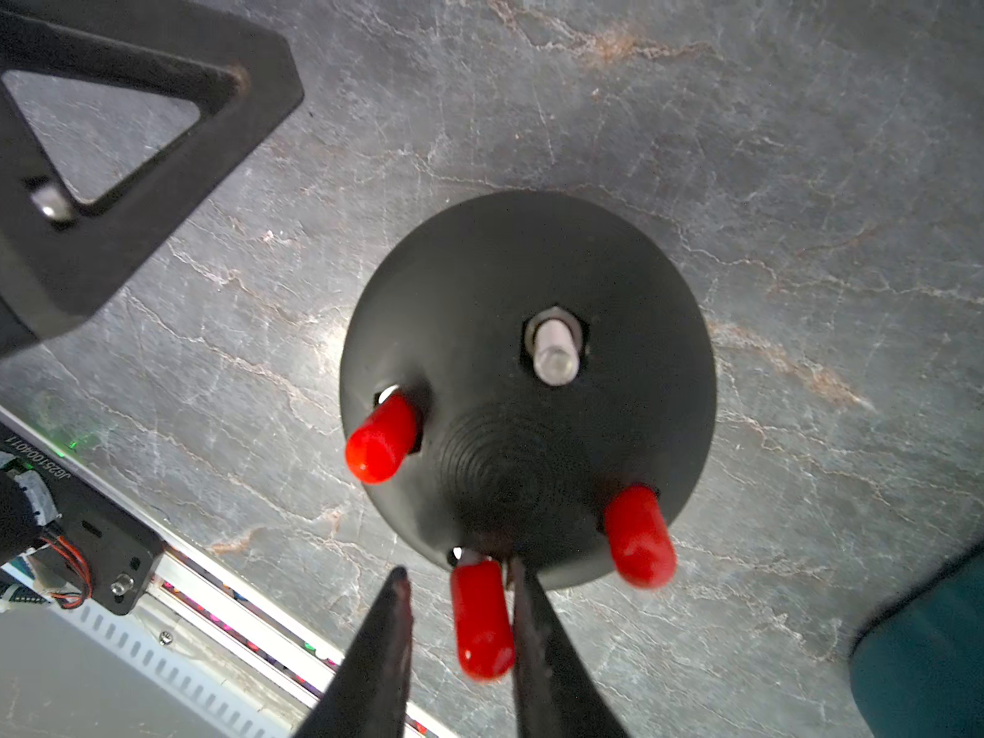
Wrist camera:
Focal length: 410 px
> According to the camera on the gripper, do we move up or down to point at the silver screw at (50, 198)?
Up.
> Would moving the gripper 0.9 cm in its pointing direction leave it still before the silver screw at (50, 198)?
Yes.
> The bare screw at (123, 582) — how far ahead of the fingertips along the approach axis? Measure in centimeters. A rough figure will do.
12 cm.
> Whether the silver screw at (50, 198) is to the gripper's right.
No.
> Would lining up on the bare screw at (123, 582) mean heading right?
No.
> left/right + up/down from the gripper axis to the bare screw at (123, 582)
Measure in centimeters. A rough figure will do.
Left 22 cm, then down 16 cm.
